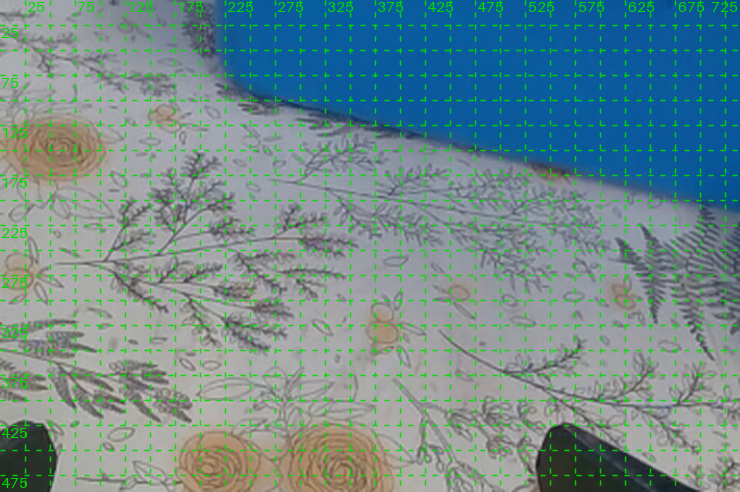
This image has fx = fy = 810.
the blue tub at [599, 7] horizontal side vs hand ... Right.
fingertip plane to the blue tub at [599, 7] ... 21.2 cm.
